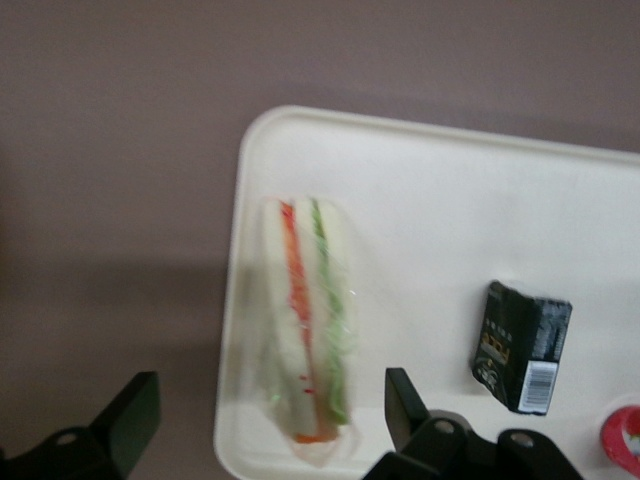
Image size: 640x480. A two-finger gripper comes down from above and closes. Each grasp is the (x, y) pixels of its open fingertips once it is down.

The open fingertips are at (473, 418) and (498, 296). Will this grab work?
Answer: No

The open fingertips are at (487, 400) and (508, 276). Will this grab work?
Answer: Yes

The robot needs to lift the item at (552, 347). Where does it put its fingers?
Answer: [[489, 399], [532, 277]]

